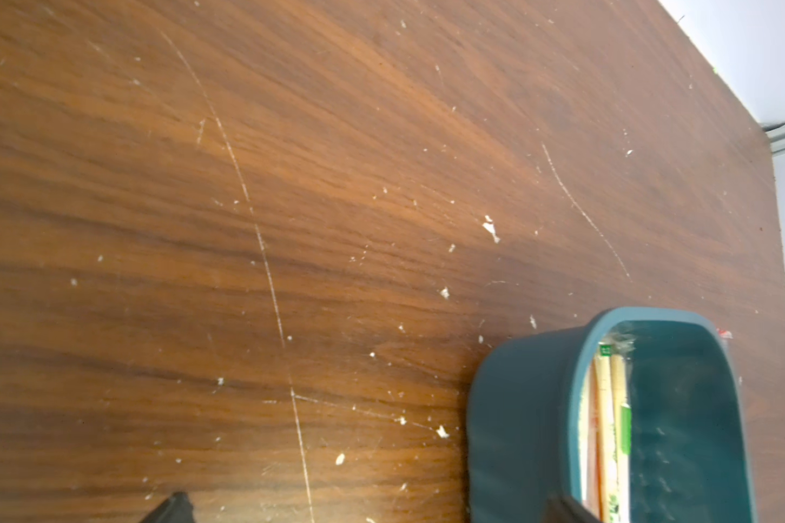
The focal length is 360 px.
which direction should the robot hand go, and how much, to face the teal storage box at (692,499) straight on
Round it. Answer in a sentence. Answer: Move 20 cm right and 12 cm down to align with the teal storage box.
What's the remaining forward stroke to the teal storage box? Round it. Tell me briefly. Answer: Around 8 cm forward.
